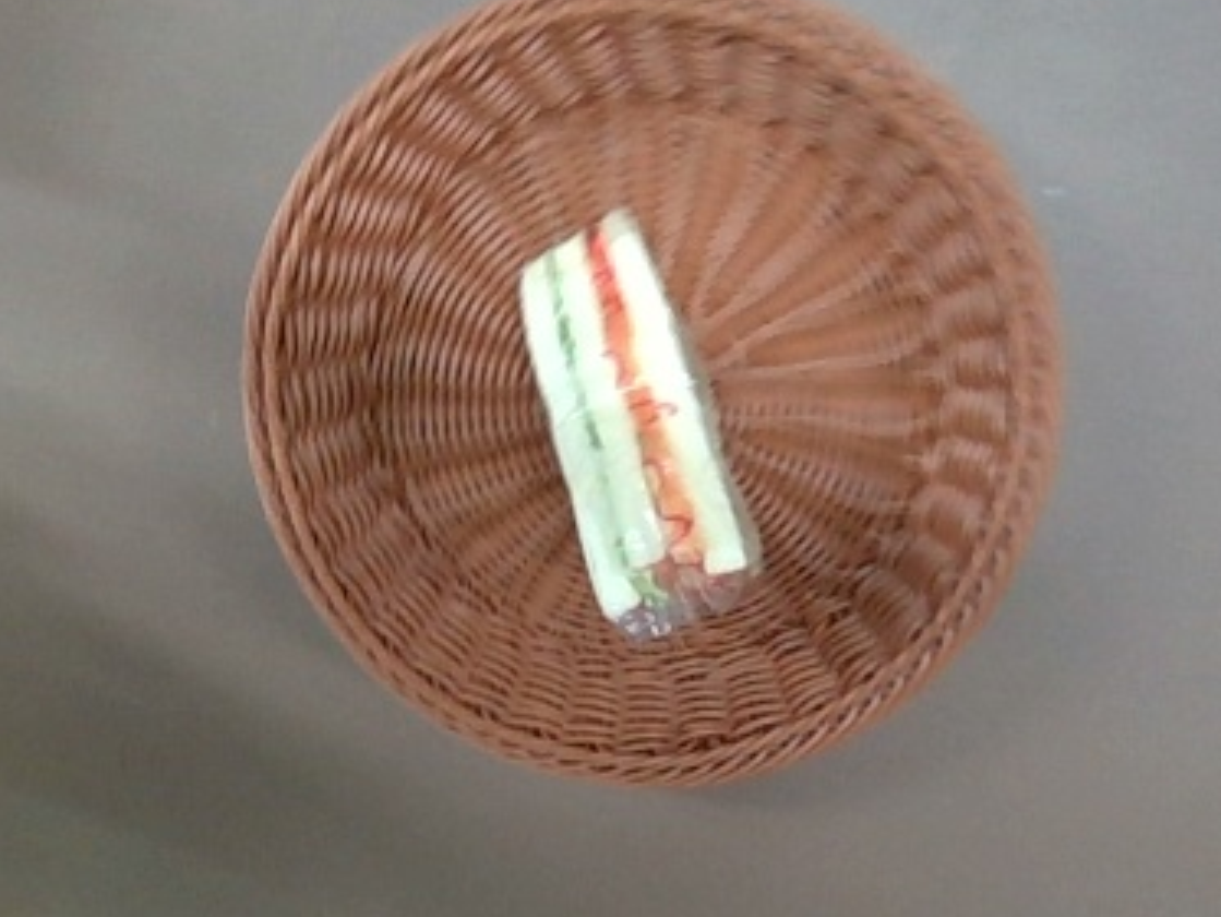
Prompt: Tell me how wide the sandwich is.
A. 0.05 meters B. 0.24 meters C. 0.11 meters D. 0.02 meters
Response: A.

Prompt: What depth would a depth sensor at the camera report for the sandwich?
A. 0.21 meters B. 0.42 meters
Response: B.

